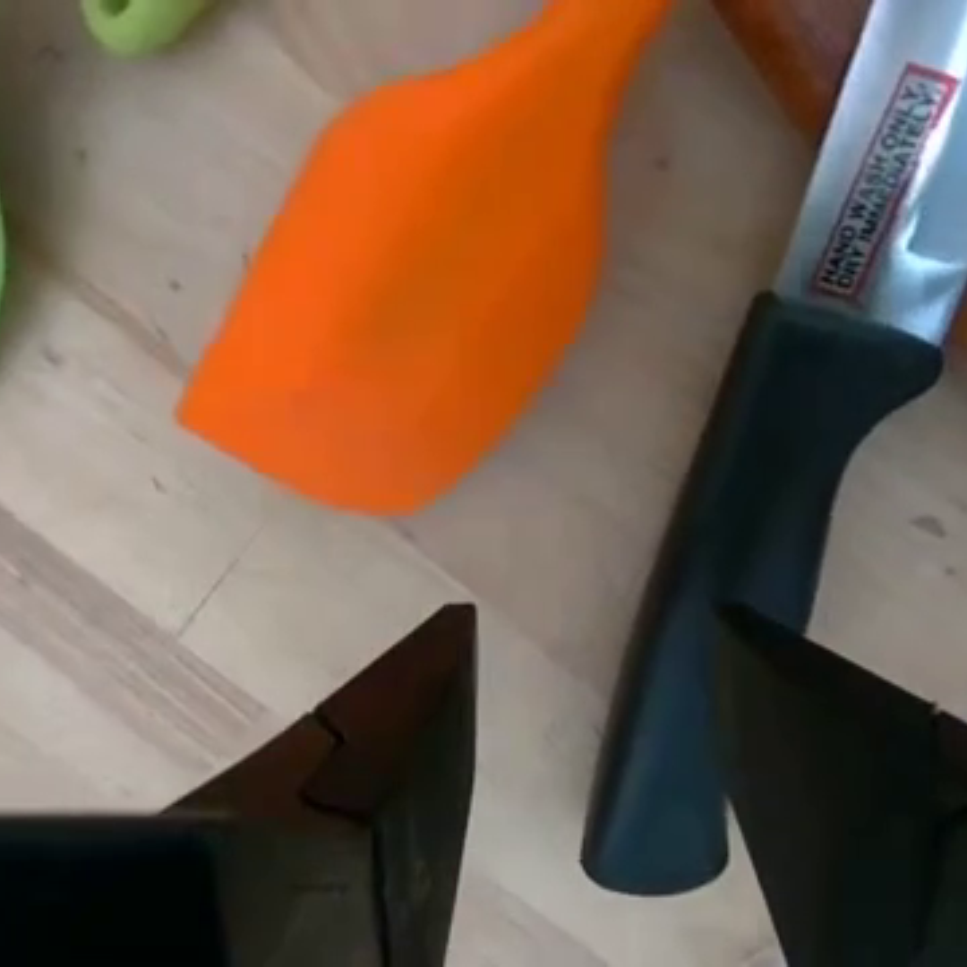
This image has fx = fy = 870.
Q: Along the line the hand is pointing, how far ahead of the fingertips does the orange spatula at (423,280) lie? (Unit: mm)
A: 11 mm.
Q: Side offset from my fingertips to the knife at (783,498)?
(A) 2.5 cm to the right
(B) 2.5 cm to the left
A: A
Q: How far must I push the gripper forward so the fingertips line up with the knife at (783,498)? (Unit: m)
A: 0.008 m.
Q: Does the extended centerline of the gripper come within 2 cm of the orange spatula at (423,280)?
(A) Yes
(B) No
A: B
